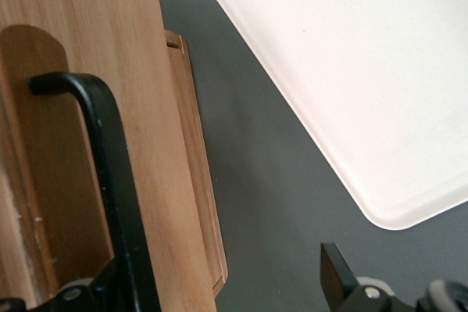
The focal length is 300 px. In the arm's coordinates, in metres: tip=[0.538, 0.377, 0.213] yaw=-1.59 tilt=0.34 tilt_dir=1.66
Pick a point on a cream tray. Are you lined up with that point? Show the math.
Cream tray: at (369, 59)
Spot straight below the gripper: (303, 158)
Error right in the image ≈ 0.070 m
Error up in the image ≈ 0.112 m
Image right, in the arm's axes = (cos(yaw), sin(yaw)) = (cos(-1.59), sin(-1.59)) = (-0.019, -1.000)
Image up, in the arm's axes = (-sin(yaw), cos(yaw)) = (1.000, -0.019)
Move = error right × image right + error up × image up = 0.070 × (-0.019, -1.000) + 0.112 × (1.000, -0.019) = (0.111, -0.072) m
Target = tip + move = (0.538, 0.377) + (0.111, -0.072) = (0.649, 0.305) m
Distance to move = √(0.111² + (-0.072)²) = 0.132 m
Lined up (within 0.02 m)? 0.132 ≥ 0.02, so no
